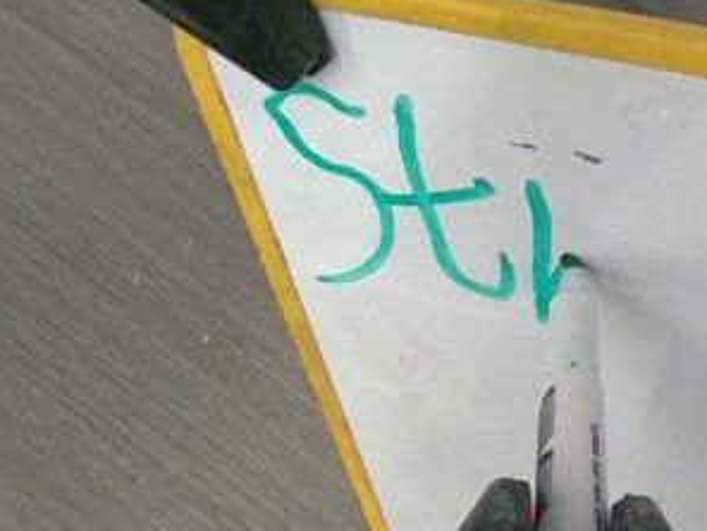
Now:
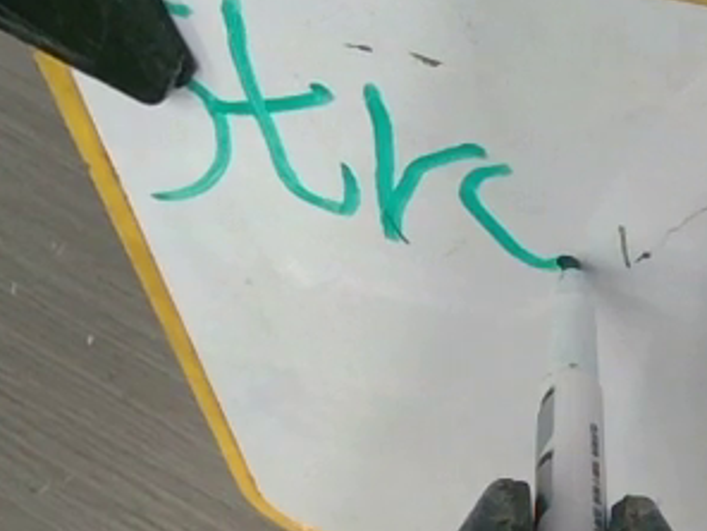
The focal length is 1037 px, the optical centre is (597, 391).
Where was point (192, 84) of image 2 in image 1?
moved
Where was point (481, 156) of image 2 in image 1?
moved
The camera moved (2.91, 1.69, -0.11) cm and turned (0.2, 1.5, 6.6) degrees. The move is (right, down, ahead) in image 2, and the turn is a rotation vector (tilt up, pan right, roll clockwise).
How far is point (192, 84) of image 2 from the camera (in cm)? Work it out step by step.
Match in image 1: it moved, so can't triangulate
Estimated depth ≈ 17.9 cm
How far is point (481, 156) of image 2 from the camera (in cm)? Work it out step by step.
Match in image 1: it moved, so can't triangulate
Estimated depth ≈ 17.3 cm
